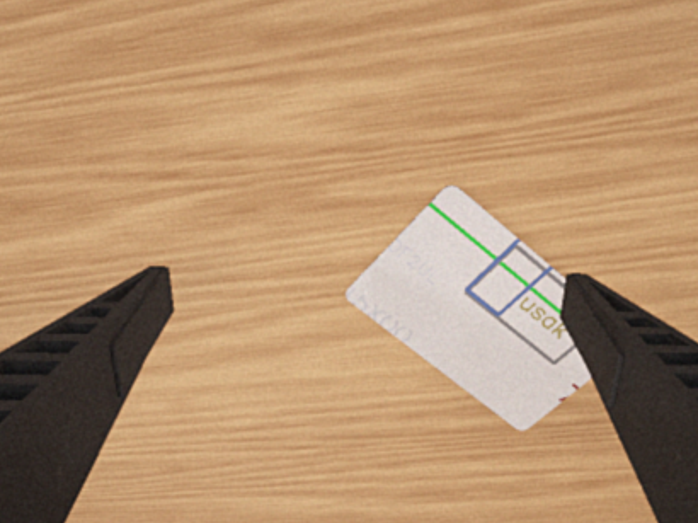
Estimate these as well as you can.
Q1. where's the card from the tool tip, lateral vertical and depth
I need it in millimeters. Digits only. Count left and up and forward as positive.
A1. [-37, -41, +64]

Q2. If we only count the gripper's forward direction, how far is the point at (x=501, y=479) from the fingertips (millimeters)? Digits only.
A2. 65

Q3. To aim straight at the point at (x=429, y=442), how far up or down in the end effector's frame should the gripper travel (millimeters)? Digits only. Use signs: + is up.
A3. -99

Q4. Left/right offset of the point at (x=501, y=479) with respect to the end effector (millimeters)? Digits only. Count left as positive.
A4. -52

